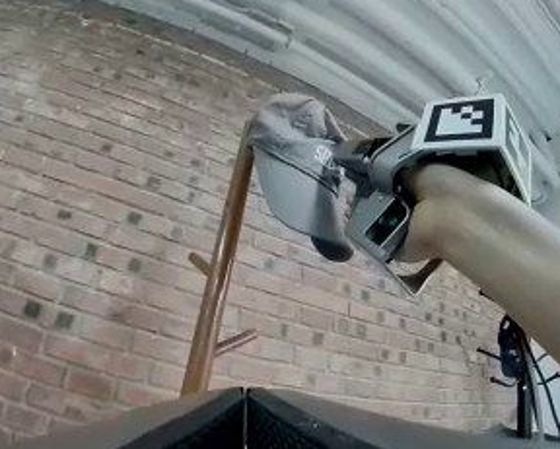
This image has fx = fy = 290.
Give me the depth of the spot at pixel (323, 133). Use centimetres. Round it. The camera is 37 centimetres from the spot at pixel (323, 133).
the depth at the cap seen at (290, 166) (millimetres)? I'd say 332 millimetres.
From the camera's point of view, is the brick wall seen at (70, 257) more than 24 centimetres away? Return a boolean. True
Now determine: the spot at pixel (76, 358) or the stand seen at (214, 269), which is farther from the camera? That would be the spot at pixel (76, 358).
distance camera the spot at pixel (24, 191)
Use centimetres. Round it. The spot at pixel (24, 191) sits about 58 centimetres away.
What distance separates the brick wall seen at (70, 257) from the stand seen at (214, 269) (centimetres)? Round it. That's roughly 44 centimetres.
